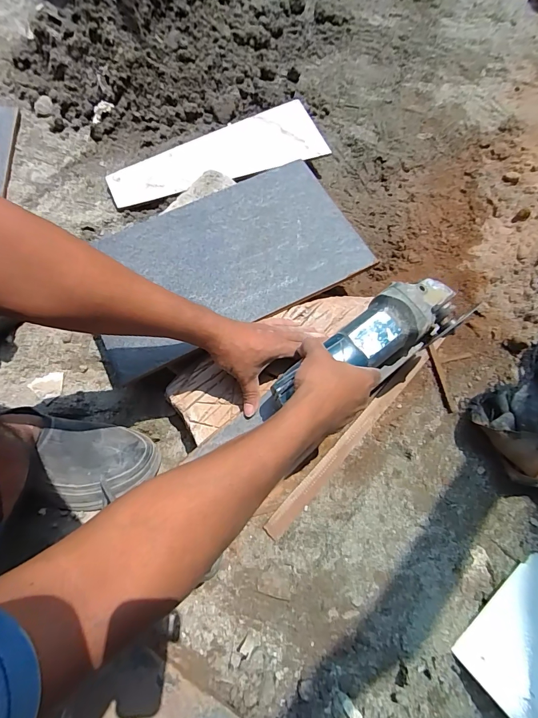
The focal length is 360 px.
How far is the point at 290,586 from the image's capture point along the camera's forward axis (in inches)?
17.54

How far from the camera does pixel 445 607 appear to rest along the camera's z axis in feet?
1.410

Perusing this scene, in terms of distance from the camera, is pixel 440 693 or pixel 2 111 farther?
pixel 2 111

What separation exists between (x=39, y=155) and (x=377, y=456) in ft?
2.811

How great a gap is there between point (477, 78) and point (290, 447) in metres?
0.923

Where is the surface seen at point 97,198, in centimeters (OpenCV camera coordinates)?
(-32.5, -30.5, 68.8)

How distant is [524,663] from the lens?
40.6 cm

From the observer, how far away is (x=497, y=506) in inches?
19.45

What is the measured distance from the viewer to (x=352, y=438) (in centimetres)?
52.0

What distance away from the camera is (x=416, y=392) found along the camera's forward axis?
55.7 cm

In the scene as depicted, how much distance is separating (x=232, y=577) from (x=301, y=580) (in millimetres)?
87

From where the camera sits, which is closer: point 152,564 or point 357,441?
point 152,564

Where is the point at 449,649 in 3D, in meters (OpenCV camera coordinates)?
(0.207, 0.333, 0.416)

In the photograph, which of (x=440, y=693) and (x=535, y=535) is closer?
(x=440, y=693)

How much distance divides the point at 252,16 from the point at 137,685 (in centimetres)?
121.7

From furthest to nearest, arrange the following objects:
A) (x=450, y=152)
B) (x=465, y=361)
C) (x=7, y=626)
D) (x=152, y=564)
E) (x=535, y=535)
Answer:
(x=450, y=152) → (x=465, y=361) → (x=535, y=535) → (x=152, y=564) → (x=7, y=626)

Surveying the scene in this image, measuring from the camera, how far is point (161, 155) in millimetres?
681

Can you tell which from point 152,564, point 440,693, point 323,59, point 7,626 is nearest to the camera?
point 7,626

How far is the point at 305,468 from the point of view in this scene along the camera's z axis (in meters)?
0.511

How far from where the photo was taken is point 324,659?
0.449 m

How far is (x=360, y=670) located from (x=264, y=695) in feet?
0.391

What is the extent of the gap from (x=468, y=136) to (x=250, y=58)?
1.589ft

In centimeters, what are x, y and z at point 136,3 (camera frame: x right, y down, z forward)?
(-25.7, -68.8, 70.1)
